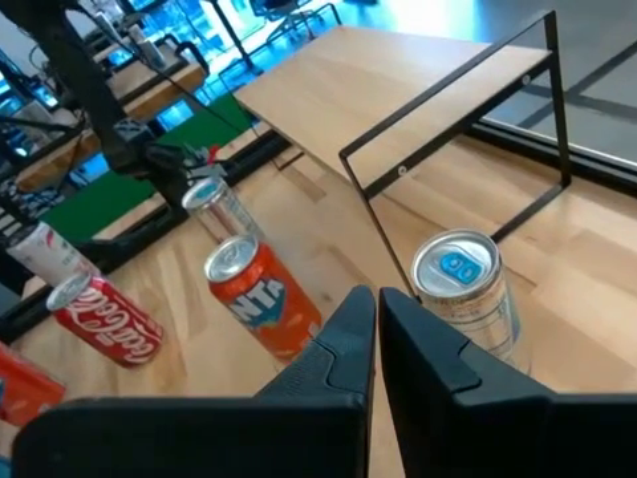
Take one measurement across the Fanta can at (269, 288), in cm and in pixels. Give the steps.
Real span ≈ 5.9 cm
Endpoints: (239, 319), (288, 270)
Apparent span = √((288 - 239)² + (319 - 270)²) = 69 px
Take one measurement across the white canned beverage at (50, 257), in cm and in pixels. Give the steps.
Real span ≈ 5.1 cm
Endpoints: (36, 275), (66, 240)
Apparent span = √((66 - 36)² + (275 - 240)²) = 46 px
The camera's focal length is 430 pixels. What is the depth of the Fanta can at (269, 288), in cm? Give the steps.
Distance = focal length · real span / apparent span = 430 · 5.9 / 69 = 36.8 cm
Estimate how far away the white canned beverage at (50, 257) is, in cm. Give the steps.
Distance = focal length · real span / apparent span = 430 · 5.1 / 46 = 47.7 cm
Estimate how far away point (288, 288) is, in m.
0.39
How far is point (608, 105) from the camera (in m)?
1.67
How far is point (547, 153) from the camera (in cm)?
44.6
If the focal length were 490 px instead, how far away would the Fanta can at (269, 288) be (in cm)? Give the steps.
Distance = focal length · real span / apparent span = 490 · 5.9 / 69 = 41.9 cm
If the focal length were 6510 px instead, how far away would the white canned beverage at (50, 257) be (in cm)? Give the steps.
Distance = focal length · real span / apparent span = 6510 · 5.1 / 46 = 721.8 cm
